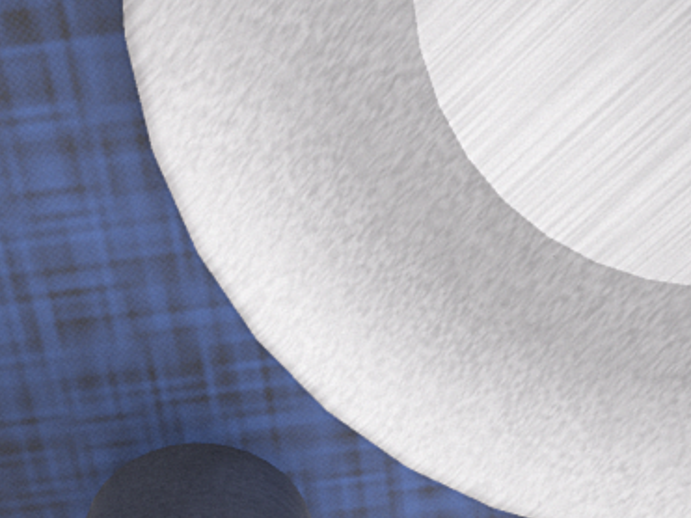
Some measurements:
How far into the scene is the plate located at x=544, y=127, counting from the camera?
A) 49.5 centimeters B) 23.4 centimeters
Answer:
B)
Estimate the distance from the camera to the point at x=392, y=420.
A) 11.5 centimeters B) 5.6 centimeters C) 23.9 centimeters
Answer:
C)
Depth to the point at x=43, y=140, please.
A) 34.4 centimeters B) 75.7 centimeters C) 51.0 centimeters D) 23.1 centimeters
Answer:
D)
